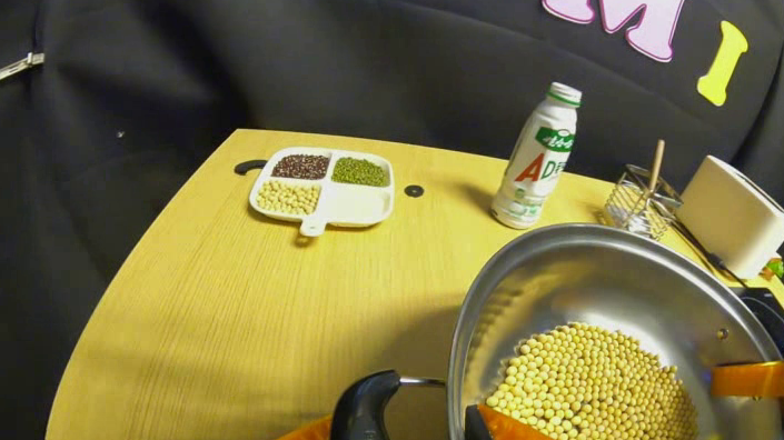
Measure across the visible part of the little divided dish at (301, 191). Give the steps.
Physical size ≈ 16.1 cm
Opposite edges: (252, 186), (393, 199)
Size in the image = √((393 − 252)² + (199 − 186)²) = 142 px
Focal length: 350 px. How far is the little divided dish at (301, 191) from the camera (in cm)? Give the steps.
Depth = focal length × physical size / size in the image = 350 × 16.1 / 142 = 39.7 cm
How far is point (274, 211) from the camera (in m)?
0.342
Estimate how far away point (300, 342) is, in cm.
24.8
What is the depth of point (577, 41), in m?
0.513
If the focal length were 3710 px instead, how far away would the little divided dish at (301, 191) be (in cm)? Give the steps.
Depth = focal length × physical size / size in the image = 3710 × 16.1 / 142 = 420.6 cm
